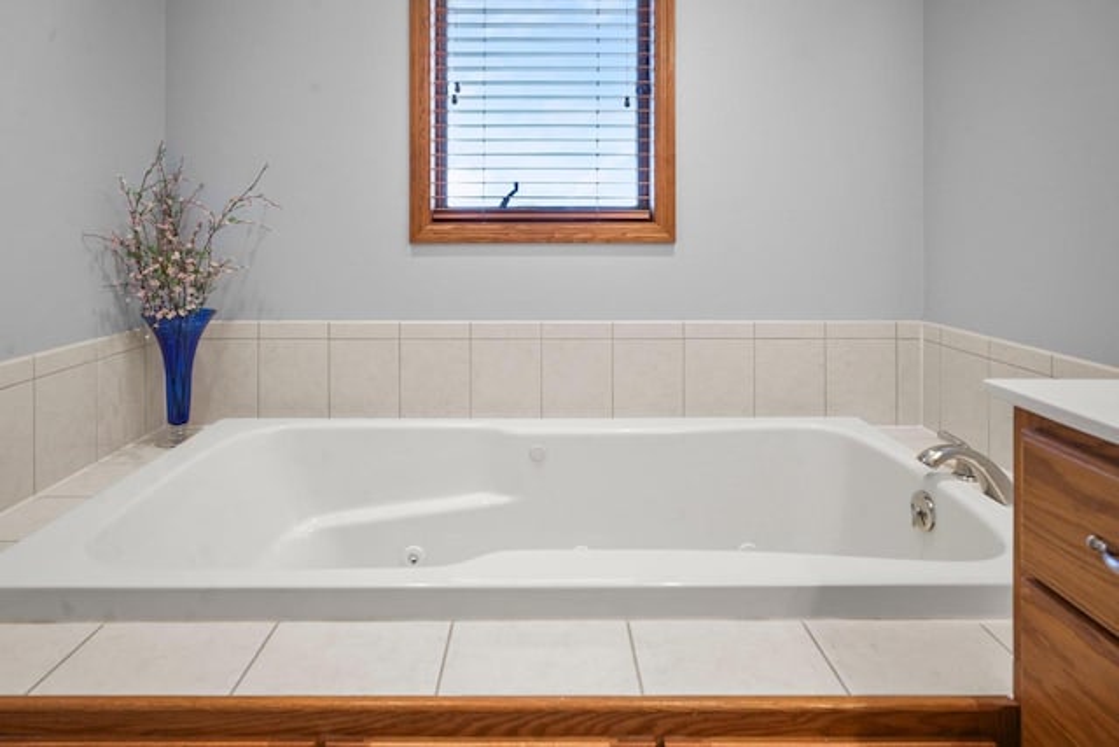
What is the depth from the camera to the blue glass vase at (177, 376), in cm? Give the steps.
Opposite edges: (152, 317), (176, 444)
Real span across the line of sight ~ 36.6 cm
Span in the image = sqrt((176 - 152)**2 + (444 - 317)**2) = 129 px
Focal length ~ 900 px
Depth = focal length * real span / span in the image = 900 * 36.6 / 129 = 255.3 cm
